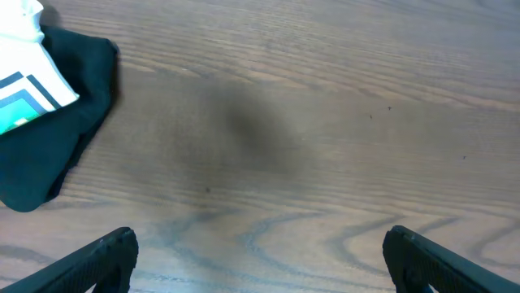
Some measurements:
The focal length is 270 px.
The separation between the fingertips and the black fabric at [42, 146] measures 287 mm.
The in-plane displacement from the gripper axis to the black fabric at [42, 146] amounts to 226 mm to the left and 46 mm down.
